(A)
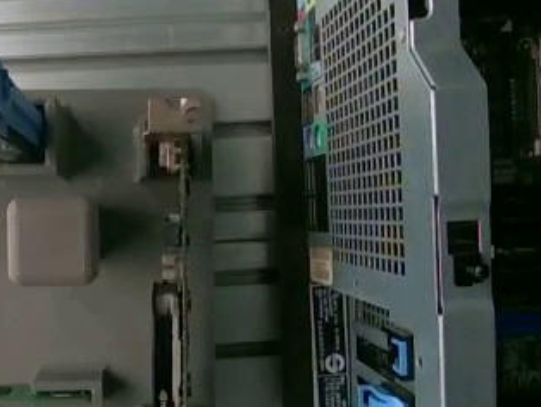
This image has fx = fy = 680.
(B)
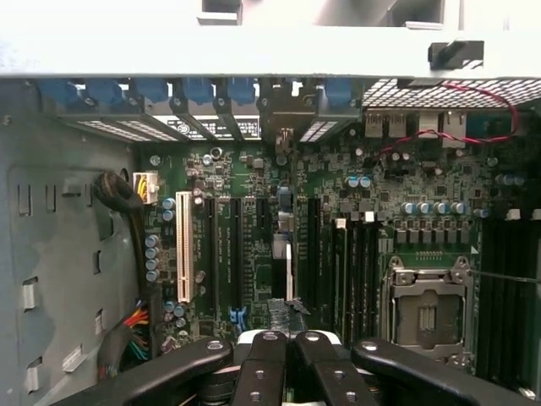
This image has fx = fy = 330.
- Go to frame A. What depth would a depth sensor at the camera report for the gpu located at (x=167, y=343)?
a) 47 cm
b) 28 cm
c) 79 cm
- b
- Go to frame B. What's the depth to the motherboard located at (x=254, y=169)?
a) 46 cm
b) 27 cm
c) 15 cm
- b
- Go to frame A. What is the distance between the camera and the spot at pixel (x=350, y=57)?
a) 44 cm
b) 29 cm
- b
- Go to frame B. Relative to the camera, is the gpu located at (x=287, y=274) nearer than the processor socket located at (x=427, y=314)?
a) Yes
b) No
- a
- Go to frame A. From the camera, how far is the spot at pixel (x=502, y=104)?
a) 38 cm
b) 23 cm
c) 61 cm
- a
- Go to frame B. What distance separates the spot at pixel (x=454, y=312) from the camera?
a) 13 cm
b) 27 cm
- b
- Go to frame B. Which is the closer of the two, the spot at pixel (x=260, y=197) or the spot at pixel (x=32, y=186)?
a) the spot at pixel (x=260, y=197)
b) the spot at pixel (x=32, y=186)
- b
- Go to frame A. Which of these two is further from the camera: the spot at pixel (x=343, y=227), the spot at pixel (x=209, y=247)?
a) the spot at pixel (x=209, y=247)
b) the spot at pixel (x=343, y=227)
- a
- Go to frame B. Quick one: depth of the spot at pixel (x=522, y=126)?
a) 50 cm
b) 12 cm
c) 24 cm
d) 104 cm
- c
